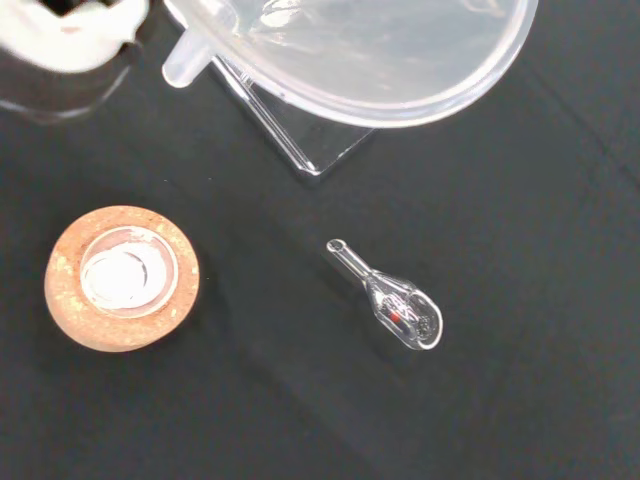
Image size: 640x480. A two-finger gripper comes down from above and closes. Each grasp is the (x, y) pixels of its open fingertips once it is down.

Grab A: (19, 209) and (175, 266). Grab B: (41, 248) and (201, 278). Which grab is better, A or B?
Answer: B

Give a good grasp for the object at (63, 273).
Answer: [[56, 230], [183, 328]]

